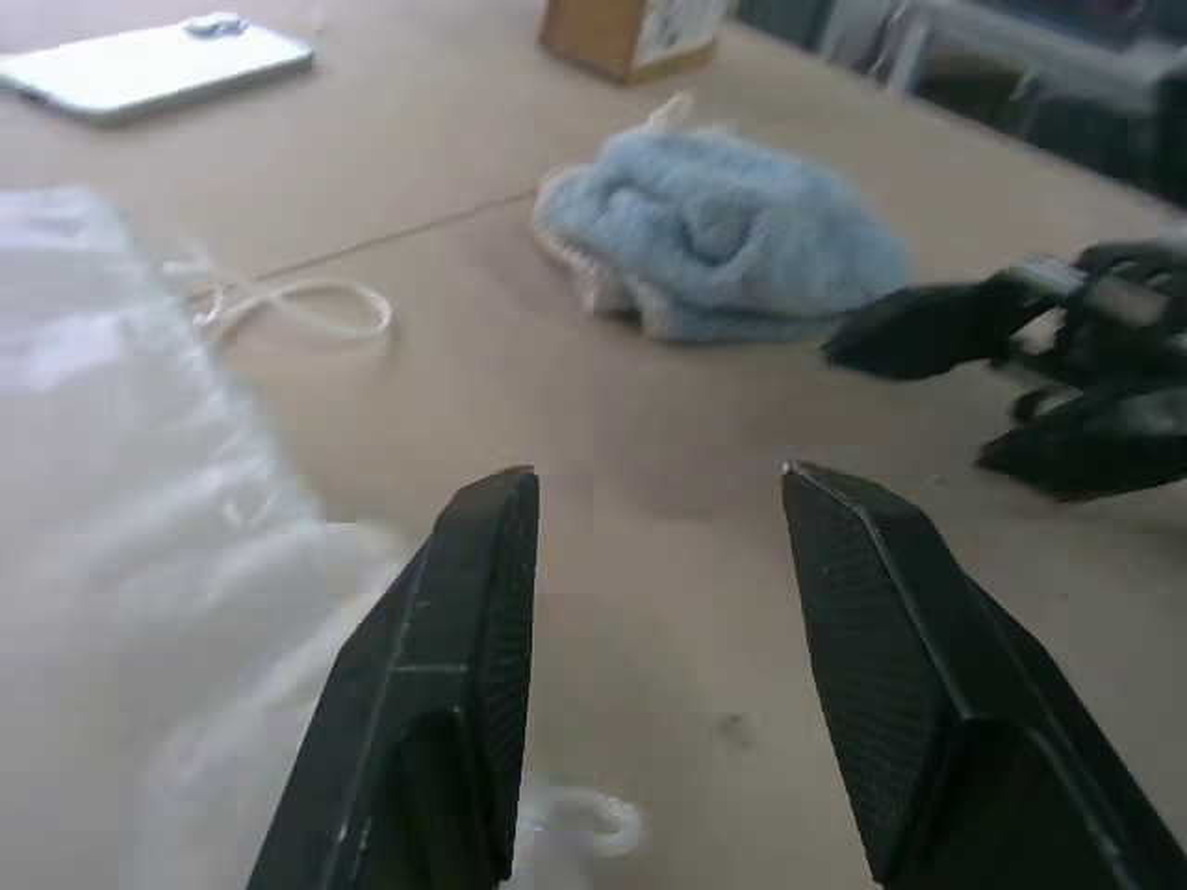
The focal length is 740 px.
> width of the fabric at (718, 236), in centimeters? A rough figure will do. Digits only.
14
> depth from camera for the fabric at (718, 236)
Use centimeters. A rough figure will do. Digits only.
26
